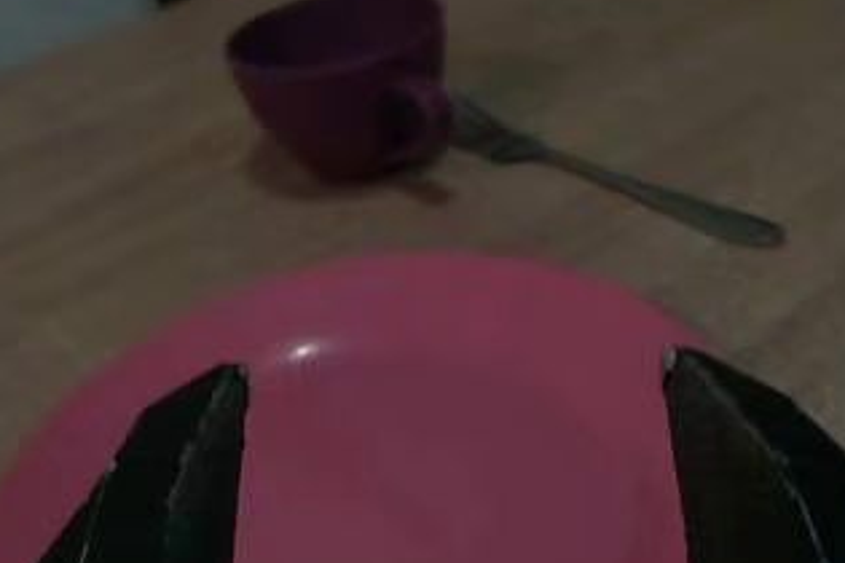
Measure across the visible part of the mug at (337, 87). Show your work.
True span ≈ 8.1 cm
Opposite edges: (252, 109), (445, 61)
Span in pixels = √((445 - 252)² + (109 - 61)²) = 199 px
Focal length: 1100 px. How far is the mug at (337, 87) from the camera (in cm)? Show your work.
Distance = focal length × true span / span in pixels = 1100 × 8.1 / 199 = 44.8 cm
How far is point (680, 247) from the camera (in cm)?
38.9
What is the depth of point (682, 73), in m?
0.51
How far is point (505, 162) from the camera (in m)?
0.47
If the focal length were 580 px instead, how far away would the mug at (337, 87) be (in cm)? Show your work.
Distance = focal length × true span / span in pixels = 580 × 8.1 / 199 = 23.6 cm
